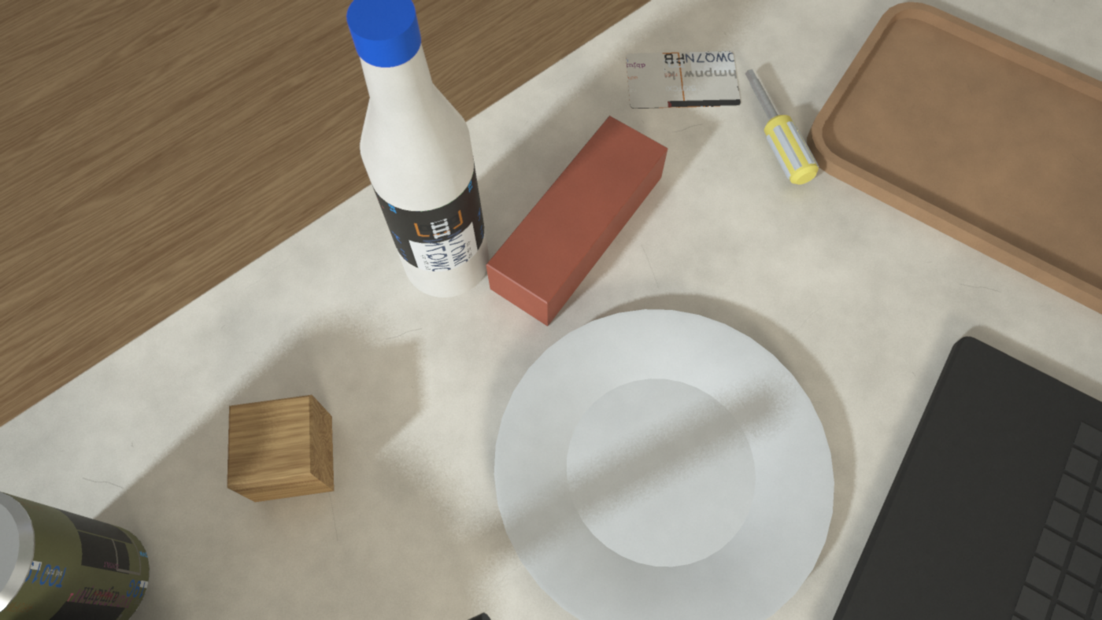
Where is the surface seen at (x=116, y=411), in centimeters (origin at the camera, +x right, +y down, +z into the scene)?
(-28.3, 6.6, 50.9)

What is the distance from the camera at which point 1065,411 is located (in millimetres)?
495

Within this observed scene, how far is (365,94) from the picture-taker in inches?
58.53

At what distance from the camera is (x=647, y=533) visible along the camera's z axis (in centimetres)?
47.3

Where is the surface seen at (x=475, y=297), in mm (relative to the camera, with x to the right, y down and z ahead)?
(-52, -9, 541)

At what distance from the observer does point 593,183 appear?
20.98 inches

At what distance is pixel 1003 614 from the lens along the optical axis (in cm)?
44.7

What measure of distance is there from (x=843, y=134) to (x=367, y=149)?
1.209 feet

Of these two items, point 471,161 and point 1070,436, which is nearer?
point 471,161

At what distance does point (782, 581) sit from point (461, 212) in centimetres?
28.3

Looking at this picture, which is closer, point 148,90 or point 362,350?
point 362,350

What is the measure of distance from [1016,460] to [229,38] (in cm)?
153.7

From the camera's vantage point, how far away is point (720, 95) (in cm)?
61.0

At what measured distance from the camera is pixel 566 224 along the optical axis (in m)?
0.520

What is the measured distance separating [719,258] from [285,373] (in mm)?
308

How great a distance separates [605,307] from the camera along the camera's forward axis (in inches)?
21.18
